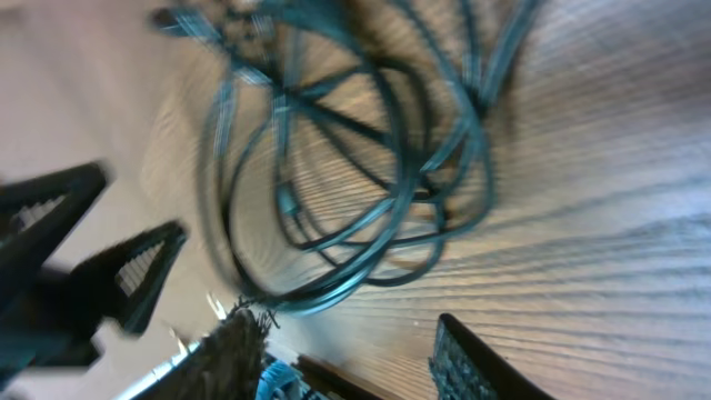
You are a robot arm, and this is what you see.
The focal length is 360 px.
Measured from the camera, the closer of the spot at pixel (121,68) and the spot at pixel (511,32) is the spot at pixel (511,32).
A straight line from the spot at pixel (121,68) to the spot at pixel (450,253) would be 429 millimetres long.
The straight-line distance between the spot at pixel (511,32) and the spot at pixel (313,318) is 337 millimetres.
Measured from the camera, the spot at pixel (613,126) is 99 millimetres away.
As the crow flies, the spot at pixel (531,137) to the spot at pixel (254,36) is 153 millimetres.
